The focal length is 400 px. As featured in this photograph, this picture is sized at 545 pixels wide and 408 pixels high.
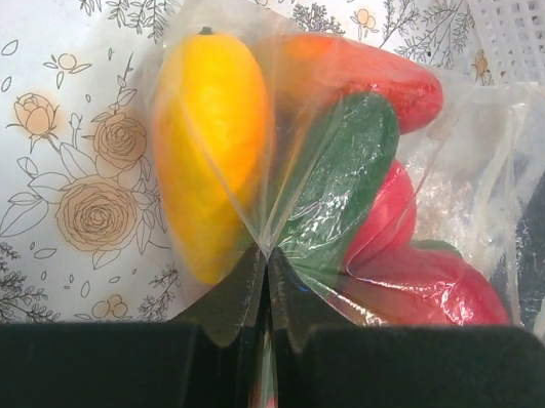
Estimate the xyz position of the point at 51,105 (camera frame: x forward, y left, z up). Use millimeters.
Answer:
(191, 106, 48)

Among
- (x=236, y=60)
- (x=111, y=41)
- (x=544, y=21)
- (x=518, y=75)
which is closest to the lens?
(x=236, y=60)

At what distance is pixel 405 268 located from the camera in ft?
0.68

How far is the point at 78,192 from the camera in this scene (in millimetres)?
202

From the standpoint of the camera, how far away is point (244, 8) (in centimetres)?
23.2

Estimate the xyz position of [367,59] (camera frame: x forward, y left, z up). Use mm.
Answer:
(197, -47, 71)

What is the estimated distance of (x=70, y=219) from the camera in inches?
7.95

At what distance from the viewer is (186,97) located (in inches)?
6.41

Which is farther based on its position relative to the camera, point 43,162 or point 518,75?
point 518,75

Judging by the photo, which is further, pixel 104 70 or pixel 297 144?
pixel 104 70

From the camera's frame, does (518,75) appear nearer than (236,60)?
No

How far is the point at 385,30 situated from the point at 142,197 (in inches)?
8.04

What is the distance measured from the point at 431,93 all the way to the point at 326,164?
0.08 meters

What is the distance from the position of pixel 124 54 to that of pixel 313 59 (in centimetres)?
9.6

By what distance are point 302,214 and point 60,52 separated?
0.14m

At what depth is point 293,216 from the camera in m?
0.17

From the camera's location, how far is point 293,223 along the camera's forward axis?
166mm

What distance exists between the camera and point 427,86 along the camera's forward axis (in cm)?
20.7

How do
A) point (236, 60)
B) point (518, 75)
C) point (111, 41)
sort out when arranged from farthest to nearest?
point (518, 75) > point (111, 41) > point (236, 60)

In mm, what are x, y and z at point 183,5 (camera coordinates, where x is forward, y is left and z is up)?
(214, 48, 106)

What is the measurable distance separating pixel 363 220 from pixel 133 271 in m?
0.13

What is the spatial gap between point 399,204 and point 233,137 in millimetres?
98

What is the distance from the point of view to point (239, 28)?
226 millimetres
